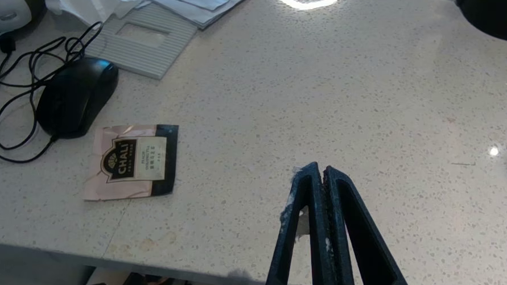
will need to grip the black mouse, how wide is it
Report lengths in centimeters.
6.3 cm
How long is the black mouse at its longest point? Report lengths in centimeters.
10.5 cm
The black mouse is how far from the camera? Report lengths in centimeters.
40.8 cm
